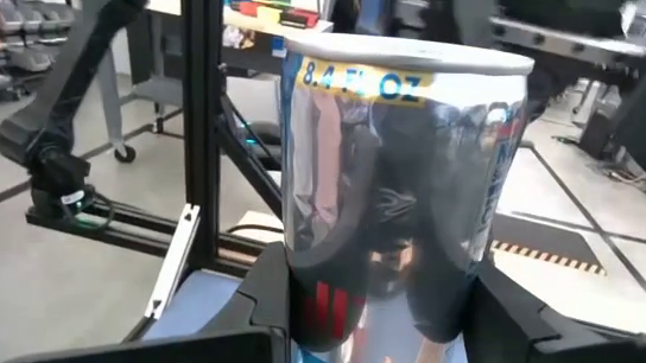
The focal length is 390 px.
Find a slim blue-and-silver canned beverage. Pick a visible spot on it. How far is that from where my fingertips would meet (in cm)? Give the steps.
Where the fingertips would meet: at (393, 276), depth: about 10.9 cm
Slim blue-and-silver canned beverage: at (404, 107), depth: about 6.6 cm
Ahead = object depth - fingertip depth = 6.6 - 10.9 = -4.3 cm
Right of the fingertips: about -0.2 cm
Down from the fingertips: about -3.6 cm
Total distance = sqrt(ahead^2 + right^2 + down^2) = sqrt((-4.3)^2 + (-0.2)^2 + (-3.6)^2) = 5.6 cm
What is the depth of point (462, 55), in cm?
6.8
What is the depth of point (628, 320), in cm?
201.6
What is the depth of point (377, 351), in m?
0.085
